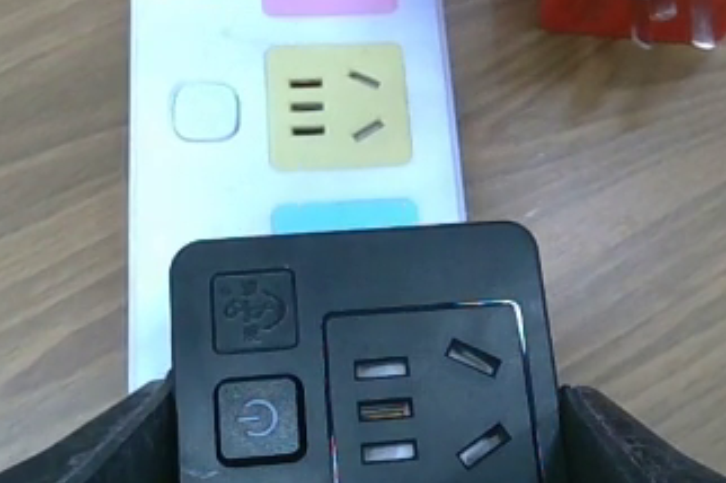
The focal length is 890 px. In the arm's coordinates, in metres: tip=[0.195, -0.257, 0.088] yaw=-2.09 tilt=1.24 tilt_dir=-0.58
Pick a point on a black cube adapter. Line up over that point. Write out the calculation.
Black cube adapter: at (373, 468)
Going straight down, the gripper lands at: (377, 402)
Gap right in the picture ≈ -0.003 m
Gap up in the picture ≈ -0.015 m
Picture right, in the arm's axes = (cos(yaw), sin(yaw)) = (cos(-2.09), sin(-2.09)) = (-0.496, -0.868)
Picture up, in the arm's axes = (-sin(yaw), cos(yaw)) = (0.868, -0.496)
Move = gap right × picture right + gap up × picture up = -0.003 × (-0.496, -0.868) + (-0.015) × (0.868, -0.496) = (-0.012, 0.010) m
New position = tip + move = (0.195, -0.257) + (-0.012, 0.010) = (0.183, -0.247) m
Length of the move = √((-0.012)² + 0.010²) = 0.016 m
Lined up already (within 0.02 m)? 0.016 < 0.02, so yes
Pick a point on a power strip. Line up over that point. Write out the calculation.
Power strip: at (294, 111)
Going straight down, the gripper lands at: (377, 402)
Gap right in the picture ≈ -0.015 m
Gap up in the picture ≈ 0.059 m
Picture right, in the arm's axes = (cos(yaw), sin(yaw)) = (cos(-2.09), sin(-2.09)) = (-0.496, -0.868)
Picture up, in the arm's axes = (-sin(yaw), cos(yaw)) = (0.868, -0.496)
Move = gap right × picture right + gap up × picture up = -0.015 × (-0.496, -0.868) + 0.059 × (0.868, -0.496) = (0.059, -0.016) m
New position = tip + move = (0.195, -0.257) + (0.059, -0.016) = (0.254, -0.273) m
Length of the move = √(0.059² + (-0.016)²) = 0.061 m
Lined up already (within 0.02 m)? 0.061 ≥ 0.02, so no
